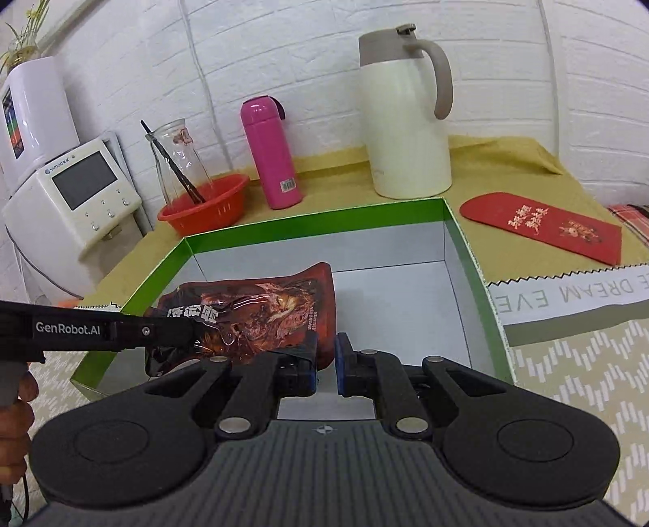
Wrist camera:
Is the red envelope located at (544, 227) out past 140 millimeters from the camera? Yes.
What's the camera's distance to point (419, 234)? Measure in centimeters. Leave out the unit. 28
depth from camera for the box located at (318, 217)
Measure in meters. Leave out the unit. 0.29
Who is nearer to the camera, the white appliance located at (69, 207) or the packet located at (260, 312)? packet
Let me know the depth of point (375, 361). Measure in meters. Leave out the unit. 0.09
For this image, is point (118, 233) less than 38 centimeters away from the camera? No.
